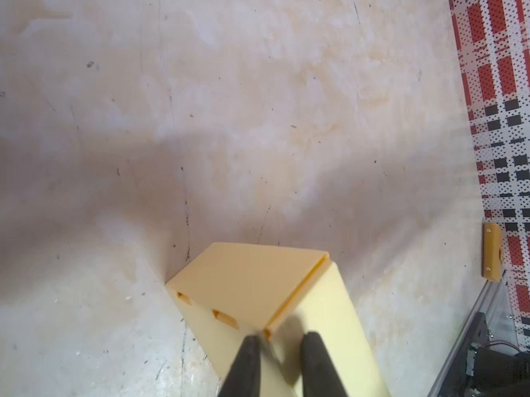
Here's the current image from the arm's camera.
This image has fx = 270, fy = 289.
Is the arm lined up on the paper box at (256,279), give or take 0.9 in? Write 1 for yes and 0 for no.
1
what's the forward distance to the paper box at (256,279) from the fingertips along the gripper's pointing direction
It's 2.7 cm.
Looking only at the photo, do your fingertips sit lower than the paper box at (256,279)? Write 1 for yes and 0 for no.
1.
